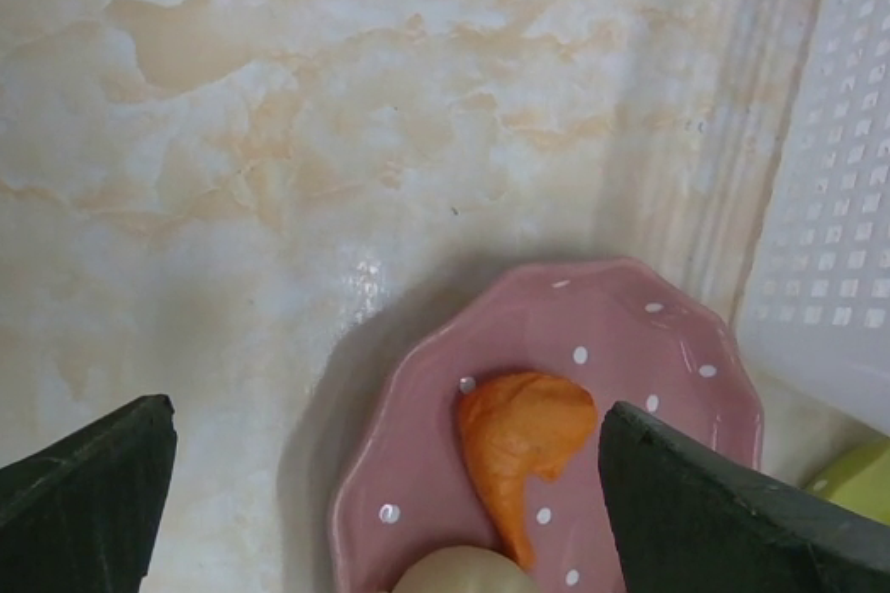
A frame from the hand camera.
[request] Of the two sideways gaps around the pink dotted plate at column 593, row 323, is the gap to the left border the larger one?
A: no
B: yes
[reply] B
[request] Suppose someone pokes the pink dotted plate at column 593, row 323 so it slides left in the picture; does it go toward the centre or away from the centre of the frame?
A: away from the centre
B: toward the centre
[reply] B
